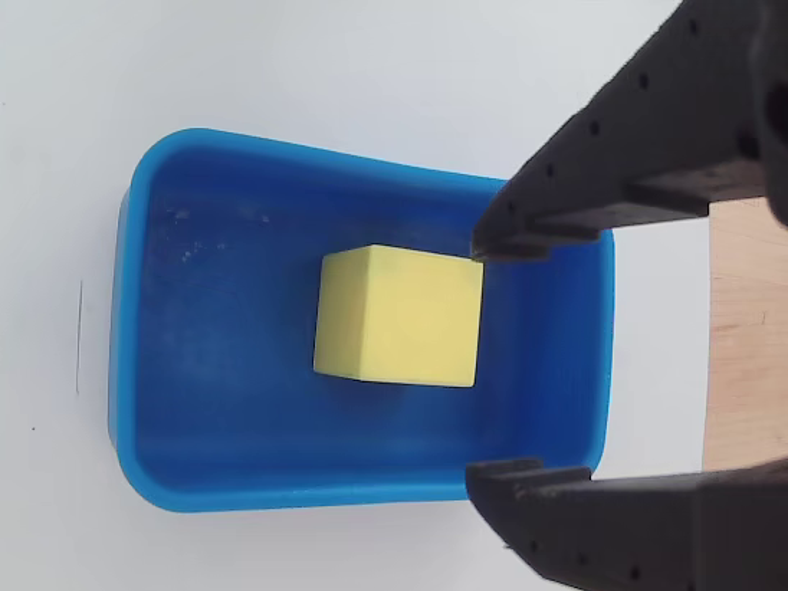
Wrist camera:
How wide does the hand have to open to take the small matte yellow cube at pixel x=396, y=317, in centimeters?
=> 3.3 cm or so.
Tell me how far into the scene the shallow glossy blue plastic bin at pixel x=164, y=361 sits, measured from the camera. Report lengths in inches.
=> The camera is 9.6 in from the shallow glossy blue plastic bin at pixel x=164, y=361.
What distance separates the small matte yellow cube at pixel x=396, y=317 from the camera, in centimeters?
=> 23.2 cm or so.
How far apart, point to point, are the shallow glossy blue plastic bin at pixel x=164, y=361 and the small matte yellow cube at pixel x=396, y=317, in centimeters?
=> About 6.2 cm apart.
